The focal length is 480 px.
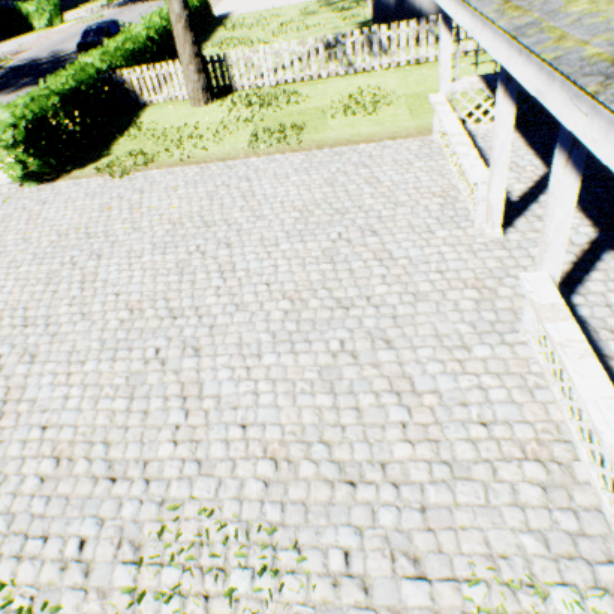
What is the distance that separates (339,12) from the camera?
23026 millimetres

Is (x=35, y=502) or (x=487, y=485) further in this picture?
(x=35, y=502)

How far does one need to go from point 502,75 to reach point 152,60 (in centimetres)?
1663

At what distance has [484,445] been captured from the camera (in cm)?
501

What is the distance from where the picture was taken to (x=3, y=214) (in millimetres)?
10487

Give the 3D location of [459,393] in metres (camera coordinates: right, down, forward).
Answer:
(1.61, 0.89, 5.49)

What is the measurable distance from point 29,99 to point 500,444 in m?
13.2

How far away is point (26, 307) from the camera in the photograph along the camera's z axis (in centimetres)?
762

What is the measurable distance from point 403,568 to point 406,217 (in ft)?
17.8

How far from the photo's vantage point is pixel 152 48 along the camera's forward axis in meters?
18.7

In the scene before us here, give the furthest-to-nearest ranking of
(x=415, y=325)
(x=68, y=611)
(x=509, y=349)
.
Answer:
1. (x=415, y=325)
2. (x=509, y=349)
3. (x=68, y=611)

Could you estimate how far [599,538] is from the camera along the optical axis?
4.32 metres

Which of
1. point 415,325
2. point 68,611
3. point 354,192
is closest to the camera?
point 68,611

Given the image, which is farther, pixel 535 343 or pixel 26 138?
pixel 26 138

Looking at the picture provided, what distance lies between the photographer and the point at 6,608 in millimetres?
4294

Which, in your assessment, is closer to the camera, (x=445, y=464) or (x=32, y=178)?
(x=445, y=464)

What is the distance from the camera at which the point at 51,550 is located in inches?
183

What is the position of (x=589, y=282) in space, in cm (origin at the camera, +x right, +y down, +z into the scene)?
(357, -36, 653)

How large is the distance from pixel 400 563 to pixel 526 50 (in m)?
4.17

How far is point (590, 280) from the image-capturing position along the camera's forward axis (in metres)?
6.54

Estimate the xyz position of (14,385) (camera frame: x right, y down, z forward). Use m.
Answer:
(-4.02, 1.06, 6.32)

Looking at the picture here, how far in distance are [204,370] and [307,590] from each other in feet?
9.12

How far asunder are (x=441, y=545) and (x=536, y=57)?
3.89 m
